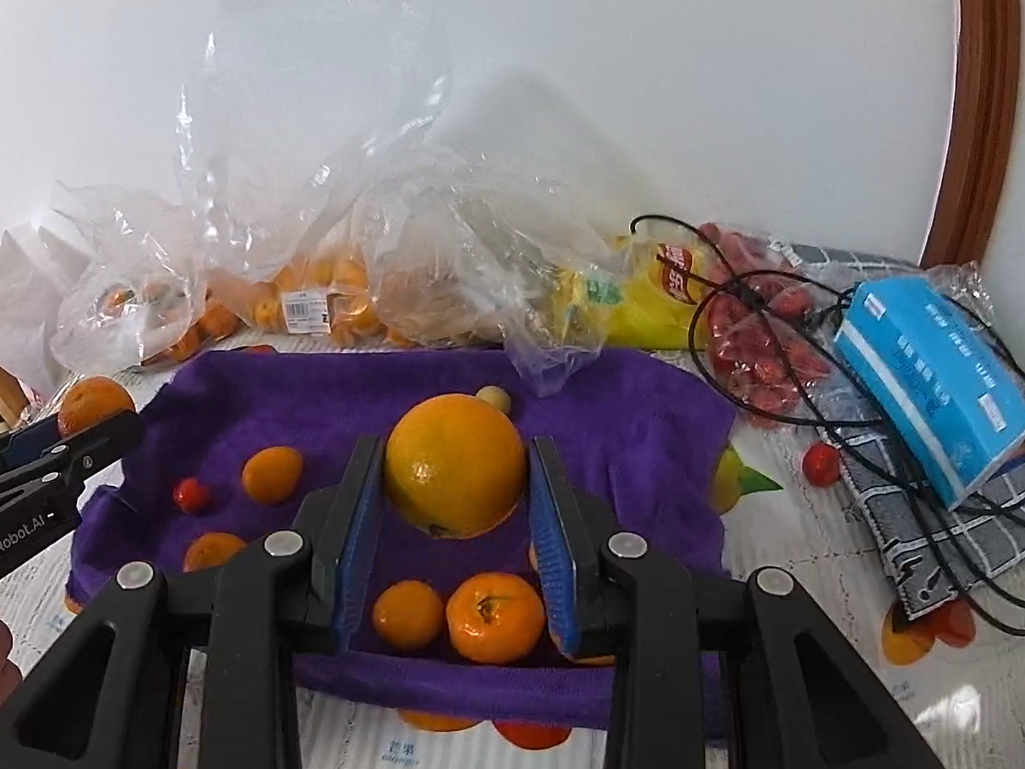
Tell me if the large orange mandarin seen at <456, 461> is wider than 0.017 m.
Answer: Yes
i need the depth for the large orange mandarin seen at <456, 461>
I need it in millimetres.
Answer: 104 mm, roughly.
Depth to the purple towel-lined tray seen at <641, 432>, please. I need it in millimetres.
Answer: I'd estimate 264 mm.
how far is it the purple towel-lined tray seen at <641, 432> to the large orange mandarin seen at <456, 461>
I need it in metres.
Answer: Around 0.194 m.
